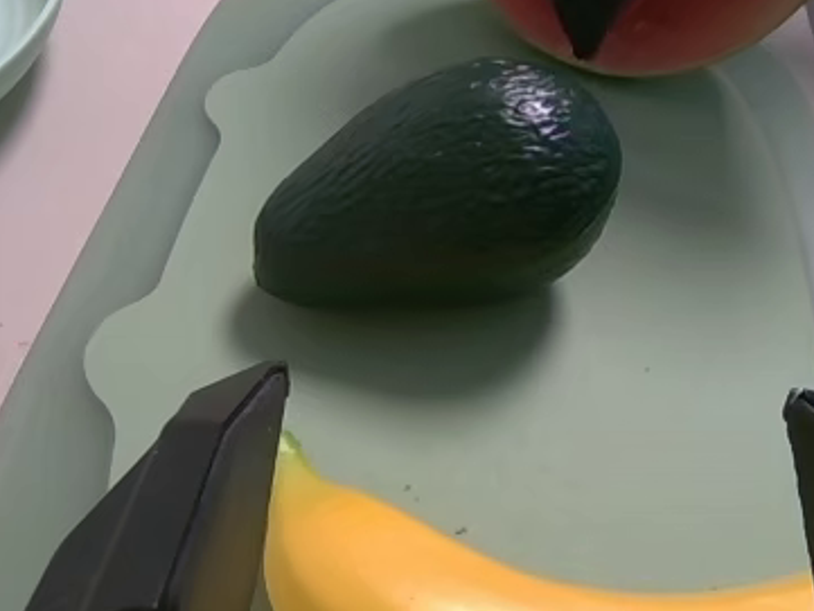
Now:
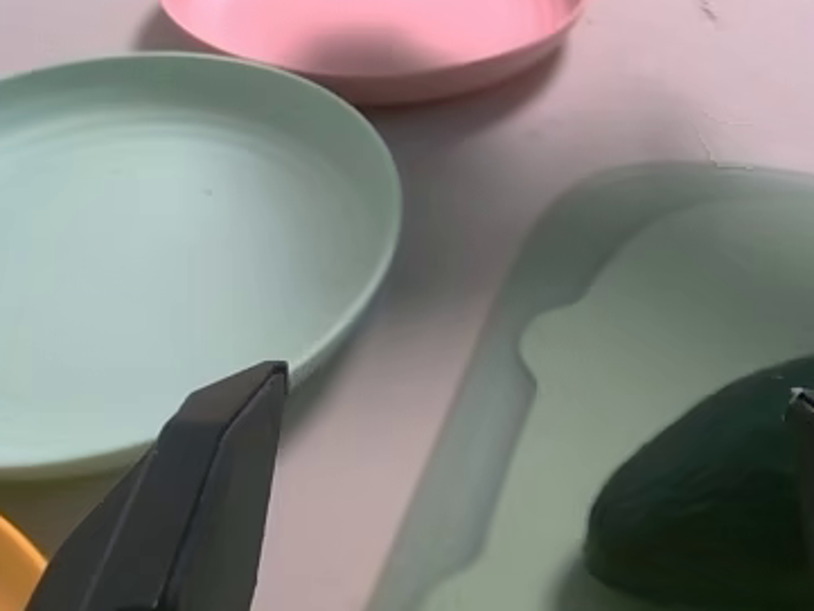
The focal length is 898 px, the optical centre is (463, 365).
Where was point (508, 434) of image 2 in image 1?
[190, 181]
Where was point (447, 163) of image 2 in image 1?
out of view
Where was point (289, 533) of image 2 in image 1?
out of view
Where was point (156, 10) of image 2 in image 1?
out of view
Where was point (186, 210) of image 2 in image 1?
out of view
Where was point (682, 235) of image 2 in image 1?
[376, 6]
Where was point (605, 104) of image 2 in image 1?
out of view
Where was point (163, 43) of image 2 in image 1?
out of view
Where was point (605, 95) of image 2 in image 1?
out of view
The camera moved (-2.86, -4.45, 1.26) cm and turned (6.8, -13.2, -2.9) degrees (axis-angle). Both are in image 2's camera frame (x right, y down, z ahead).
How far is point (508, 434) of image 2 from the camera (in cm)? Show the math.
Same point in image 1: (190, 181)
Lens distortion: small
Without the rotation = (190, 181) rotated by (-6.8, 13.2, 2.9) degrees = (414, 288)
Parallax in y = 288 − 434 = -146 px
Pixels from centre = 288 − 365 = -77 px
Depth = (focal length × move down − pixels from centre × move ahead) / parallax = (898 × (-4.45) − (-77) × 1.26) / (-146) = (-3996.1 − (-97.02)) / (-146) = -3899.08 / (-146) = 26.7 cm
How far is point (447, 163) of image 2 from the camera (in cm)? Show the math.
Same point in image 1: out of view, so can't triangulate
Depth ≈ 35.4 cm
